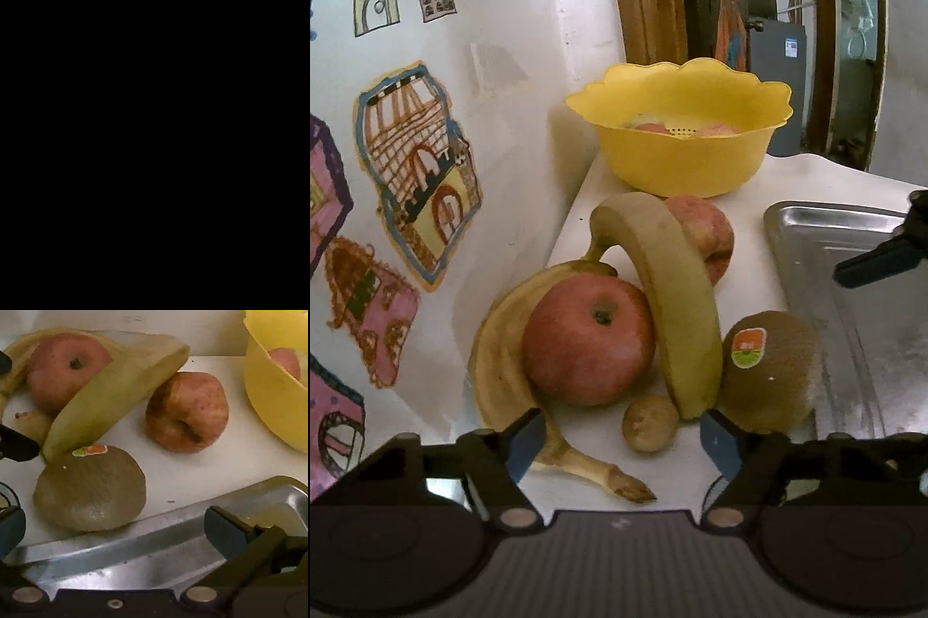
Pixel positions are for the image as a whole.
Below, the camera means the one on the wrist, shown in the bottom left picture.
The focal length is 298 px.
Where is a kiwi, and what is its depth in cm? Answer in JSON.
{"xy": [90, 488], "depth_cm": 15.8}
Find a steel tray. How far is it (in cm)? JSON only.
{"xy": [152, 552], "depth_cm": 18.1}
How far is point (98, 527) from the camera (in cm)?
16.2
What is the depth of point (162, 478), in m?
0.223
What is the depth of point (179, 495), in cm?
21.6
